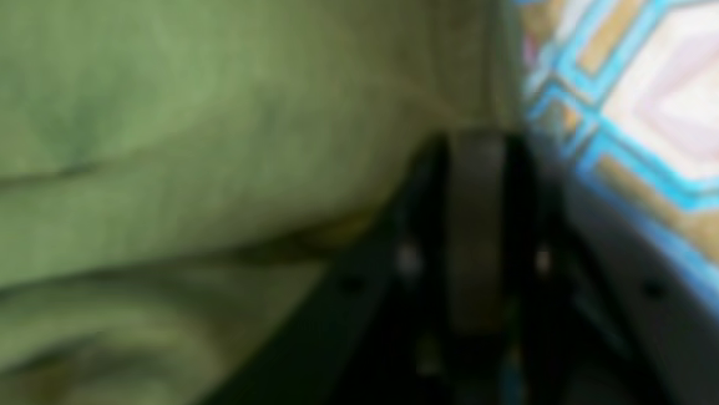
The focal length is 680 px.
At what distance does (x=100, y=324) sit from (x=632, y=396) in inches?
4.15

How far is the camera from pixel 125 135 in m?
0.135

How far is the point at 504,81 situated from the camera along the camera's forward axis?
0.109 meters

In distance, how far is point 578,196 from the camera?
3.69 inches

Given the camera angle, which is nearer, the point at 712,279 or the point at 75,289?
the point at 712,279

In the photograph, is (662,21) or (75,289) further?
(75,289)

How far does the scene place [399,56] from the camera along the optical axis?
0.385 ft

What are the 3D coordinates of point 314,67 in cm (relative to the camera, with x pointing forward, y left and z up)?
(12.2, 0.7, 2.3)

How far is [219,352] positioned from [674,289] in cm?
8.7

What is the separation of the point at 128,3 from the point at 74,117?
24mm

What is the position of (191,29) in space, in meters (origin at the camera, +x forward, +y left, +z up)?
(0.128, 0.028, 0.030)

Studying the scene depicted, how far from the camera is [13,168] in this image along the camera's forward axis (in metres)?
0.144

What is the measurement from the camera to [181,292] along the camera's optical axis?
0.136 metres

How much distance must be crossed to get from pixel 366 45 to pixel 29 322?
0.085 m

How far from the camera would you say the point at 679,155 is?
0.107 m

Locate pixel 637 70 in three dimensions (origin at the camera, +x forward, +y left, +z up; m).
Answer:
(0.108, -0.046, 0.022)

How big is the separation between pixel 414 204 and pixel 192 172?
5.2cm

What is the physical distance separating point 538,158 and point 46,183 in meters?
0.093

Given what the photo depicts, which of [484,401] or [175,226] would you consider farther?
[175,226]

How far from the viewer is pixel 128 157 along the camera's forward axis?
0.135 metres

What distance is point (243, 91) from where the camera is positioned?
0.126 m
